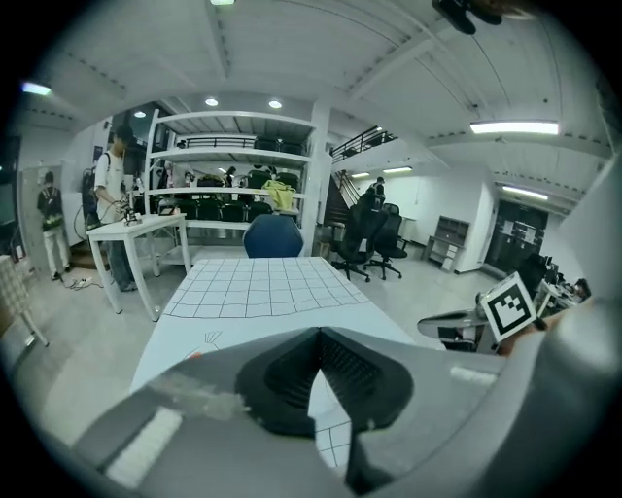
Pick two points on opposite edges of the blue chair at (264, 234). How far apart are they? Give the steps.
Physical size ≈ 41.5 cm
Opposite edges: (243, 235), (300, 234)
Size in pixels = √((300 − 243)² + (235 − 234)²) = 57 px
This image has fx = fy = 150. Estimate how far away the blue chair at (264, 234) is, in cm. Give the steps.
Distance from the camera = focal length × physical size ÷ size in pixels = 150 × 41.5 ÷ 57 = 109.2 cm
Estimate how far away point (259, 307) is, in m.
0.378
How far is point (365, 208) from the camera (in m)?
1.445
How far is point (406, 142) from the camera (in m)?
2.229
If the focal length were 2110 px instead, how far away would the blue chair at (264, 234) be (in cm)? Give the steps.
Distance from the camera = focal length × physical size ÷ size in pixels = 2110 × 41.5 ÷ 57 = 1536.2 cm
